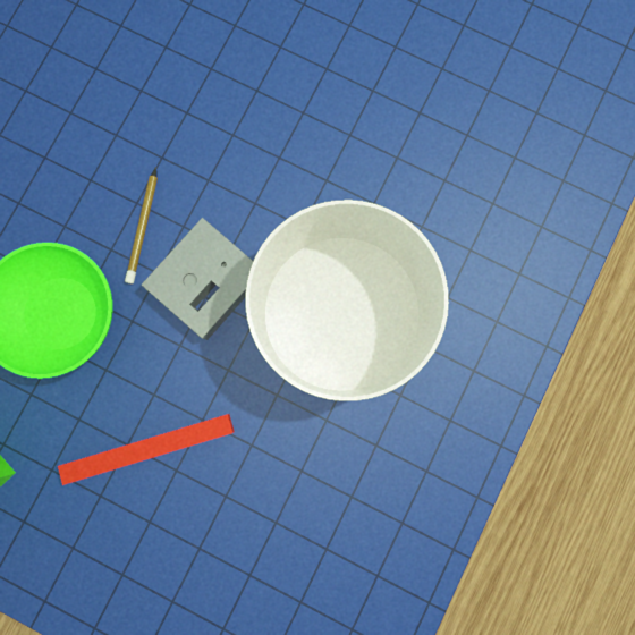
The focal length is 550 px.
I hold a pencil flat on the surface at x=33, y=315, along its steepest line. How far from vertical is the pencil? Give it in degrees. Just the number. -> 90
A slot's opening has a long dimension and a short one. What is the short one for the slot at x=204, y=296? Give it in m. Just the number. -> 0.01
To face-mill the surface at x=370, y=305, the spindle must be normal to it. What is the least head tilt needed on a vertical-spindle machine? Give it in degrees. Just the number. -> 0
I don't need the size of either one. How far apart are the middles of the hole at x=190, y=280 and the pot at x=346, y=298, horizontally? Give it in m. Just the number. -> 0.15
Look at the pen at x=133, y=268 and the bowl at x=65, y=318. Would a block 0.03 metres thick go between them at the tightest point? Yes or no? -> no
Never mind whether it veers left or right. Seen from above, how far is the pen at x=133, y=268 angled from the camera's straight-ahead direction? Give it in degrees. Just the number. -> 13
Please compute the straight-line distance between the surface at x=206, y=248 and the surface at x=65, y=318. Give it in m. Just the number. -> 0.16
